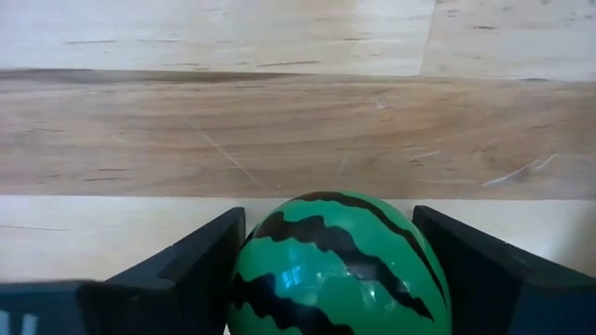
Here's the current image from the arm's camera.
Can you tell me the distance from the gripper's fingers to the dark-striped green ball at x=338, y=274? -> 4.5cm
